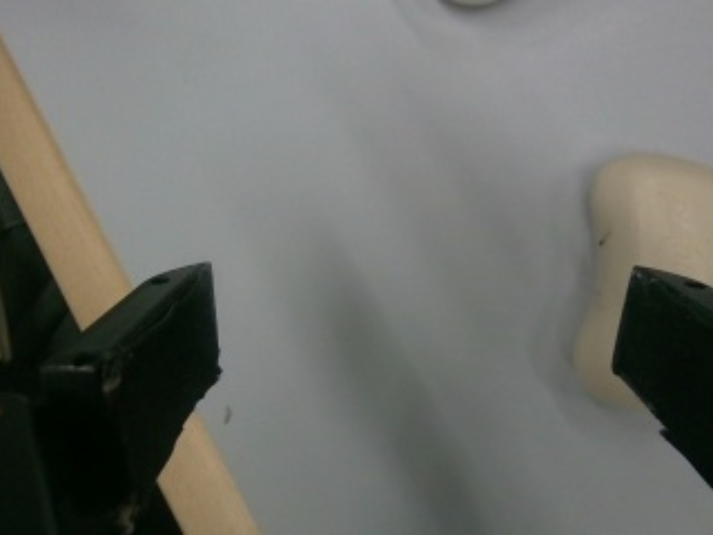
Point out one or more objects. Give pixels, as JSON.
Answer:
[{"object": "soap", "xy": [656, 261]}]

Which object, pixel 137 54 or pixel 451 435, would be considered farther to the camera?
pixel 137 54

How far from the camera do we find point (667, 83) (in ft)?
0.676

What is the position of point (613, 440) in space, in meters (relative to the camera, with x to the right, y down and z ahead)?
(0.098, 0.066, 0.181)

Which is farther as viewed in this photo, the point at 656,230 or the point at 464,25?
the point at 464,25

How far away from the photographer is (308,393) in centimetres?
18.5

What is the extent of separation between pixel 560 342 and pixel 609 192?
0.195ft

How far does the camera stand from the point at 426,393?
185 mm

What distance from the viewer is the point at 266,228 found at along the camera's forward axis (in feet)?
0.645

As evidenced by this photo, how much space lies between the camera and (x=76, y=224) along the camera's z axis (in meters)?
0.197

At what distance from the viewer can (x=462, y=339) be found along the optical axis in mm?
188

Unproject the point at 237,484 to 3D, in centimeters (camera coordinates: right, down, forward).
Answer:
(-4.4, 8.0, 18.0)

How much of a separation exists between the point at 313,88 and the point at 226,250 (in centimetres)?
7.8

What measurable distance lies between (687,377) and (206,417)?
159 millimetres

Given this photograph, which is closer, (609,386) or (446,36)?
(609,386)

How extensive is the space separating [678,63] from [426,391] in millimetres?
180

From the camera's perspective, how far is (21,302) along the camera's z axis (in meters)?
0.200

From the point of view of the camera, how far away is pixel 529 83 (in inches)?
8.12
